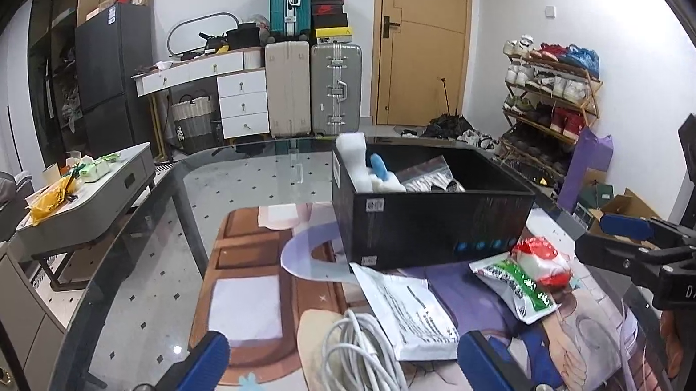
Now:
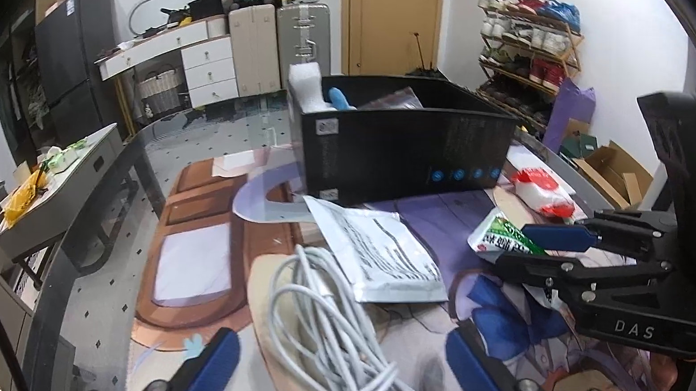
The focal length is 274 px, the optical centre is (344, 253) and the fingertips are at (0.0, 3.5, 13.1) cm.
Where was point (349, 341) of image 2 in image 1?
[388, 389]
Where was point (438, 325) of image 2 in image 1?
[453, 378]
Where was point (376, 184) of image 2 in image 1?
[410, 253]
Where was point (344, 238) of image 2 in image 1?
[385, 305]
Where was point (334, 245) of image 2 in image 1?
[378, 311]
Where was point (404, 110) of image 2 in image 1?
[439, 186]
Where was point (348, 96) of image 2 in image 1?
[387, 162]
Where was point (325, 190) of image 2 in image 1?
[366, 256]
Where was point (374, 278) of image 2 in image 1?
[409, 341]
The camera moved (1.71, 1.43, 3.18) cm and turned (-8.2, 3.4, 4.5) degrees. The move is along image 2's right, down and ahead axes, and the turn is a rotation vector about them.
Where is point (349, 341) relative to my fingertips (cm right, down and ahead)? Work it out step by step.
Same point in image 1: (388, 389)
Lens distortion: too large to triangulate
Estimated depth: about 9.8 cm
Right of the camera = (x - centre x) * depth / focal length = (349 - 344) * 9.8 / 274 = 0.2 cm
Down from the camera = (y - centre y) * depth / focal length = (341 - 253) * 9.8 / 274 = 3.1 cm
From the fingertips = (right, down, depth) - fingertips = (0.2, 3.1, 9.8) - (0.0, 3.5, 13.1) = (0.2, -0.4, -3.3) cm
Between the fingers? maybe
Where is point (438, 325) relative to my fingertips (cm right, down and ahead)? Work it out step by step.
Same point in image 1: (453, 378)
Lens distortion: too large to triangulate
Estimated depth: about 13.6 cm
Right of the camera: about 5.0 cm
Down from the camera: about 3.8 cm
From the fingertips = (right, down, depth) - fingertips = (5.0, 3.8, 13.6) - (0.0, 3.5, 13.1) = (5.0, 0.3, 0.5) cm
Between the fingers? no
